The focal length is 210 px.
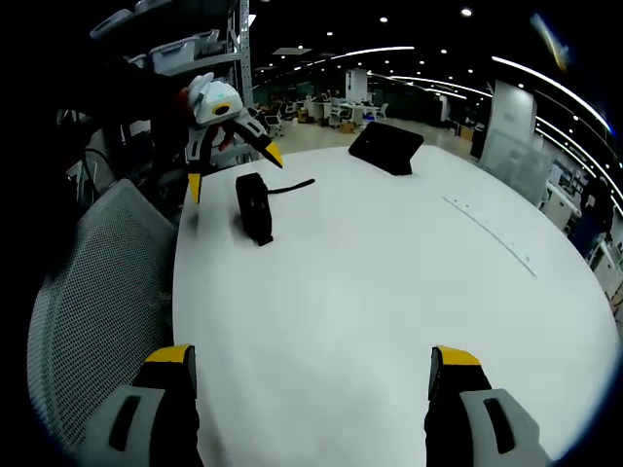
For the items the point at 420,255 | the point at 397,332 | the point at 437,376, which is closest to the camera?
the point at 437,376

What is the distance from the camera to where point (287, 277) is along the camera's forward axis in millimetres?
255

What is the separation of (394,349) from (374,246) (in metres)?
0.152

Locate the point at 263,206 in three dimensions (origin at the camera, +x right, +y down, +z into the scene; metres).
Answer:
(-0.078, -0.062, 0.308)

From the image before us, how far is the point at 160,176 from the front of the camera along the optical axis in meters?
0.943

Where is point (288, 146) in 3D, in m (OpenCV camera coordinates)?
(-0.399, -1.591, 2.986)

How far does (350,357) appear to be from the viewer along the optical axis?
7.02 inches

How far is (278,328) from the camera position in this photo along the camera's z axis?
0.671ft

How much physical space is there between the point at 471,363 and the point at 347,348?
0.131 meters

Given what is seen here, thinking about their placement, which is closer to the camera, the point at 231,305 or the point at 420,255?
the point at 231,305

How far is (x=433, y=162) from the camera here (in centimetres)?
56.8

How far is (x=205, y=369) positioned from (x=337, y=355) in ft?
0.449

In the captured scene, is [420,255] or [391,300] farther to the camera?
[420,255]

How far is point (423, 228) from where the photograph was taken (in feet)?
1.038

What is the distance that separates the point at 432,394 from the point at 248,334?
0.602 feet

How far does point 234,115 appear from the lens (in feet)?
0.876

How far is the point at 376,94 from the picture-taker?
14.816 ft

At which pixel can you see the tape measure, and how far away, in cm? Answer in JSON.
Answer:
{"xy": [255, 204], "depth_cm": 30.5}
